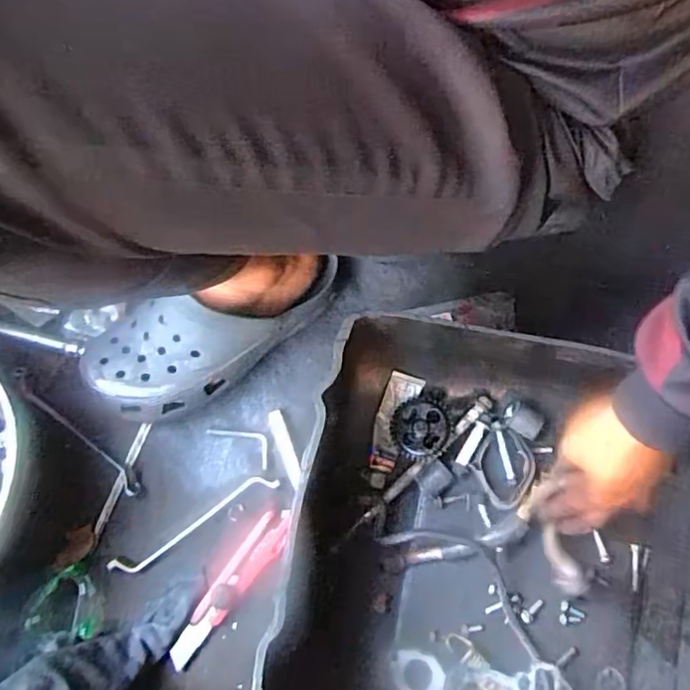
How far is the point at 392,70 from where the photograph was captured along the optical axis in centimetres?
25.4

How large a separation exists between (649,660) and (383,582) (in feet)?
0.793

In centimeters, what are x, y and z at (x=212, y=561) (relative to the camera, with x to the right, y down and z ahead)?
(-12.9, 21.0, 56.7)

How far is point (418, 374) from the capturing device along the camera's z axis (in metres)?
0.571

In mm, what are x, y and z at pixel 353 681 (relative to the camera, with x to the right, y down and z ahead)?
(7, 297, 515)

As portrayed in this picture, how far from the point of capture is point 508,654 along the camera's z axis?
51.2cm

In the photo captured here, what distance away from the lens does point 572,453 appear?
427mm

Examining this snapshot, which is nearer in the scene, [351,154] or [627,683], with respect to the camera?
[351,154]

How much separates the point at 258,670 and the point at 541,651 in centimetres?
26.2

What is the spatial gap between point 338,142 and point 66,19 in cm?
10.9

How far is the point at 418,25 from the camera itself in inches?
10.17

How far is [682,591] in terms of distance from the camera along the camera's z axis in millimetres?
523

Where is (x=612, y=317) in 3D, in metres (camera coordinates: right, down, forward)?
(0.271, -0.028, 0.590)

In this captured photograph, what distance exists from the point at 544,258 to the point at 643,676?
395 millimetres

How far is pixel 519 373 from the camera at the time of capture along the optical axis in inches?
22.33

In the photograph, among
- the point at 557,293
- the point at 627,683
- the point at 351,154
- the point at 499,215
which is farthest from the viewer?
the point at 557,293

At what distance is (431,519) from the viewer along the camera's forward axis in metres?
0.546

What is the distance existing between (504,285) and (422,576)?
0.299 m

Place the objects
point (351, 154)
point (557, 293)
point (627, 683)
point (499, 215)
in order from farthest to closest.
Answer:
point (557, 293)
point (627, 683)
point (499, 215)
point (351, 154)

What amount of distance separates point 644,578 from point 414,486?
224 mm

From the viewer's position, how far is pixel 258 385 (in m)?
0.597

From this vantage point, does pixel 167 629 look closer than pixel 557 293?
Yes

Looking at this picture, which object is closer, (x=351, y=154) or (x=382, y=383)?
(x=351, y=154)
